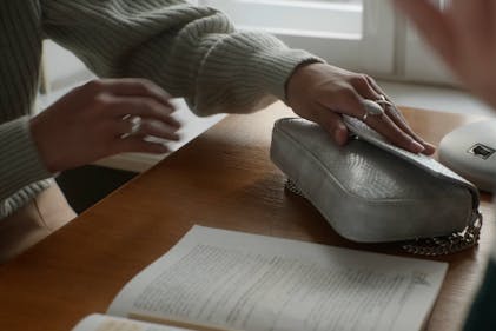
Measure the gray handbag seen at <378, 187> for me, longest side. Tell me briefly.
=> End to end, the gray handbag seen at <378, 187> spans about 0.23 m.
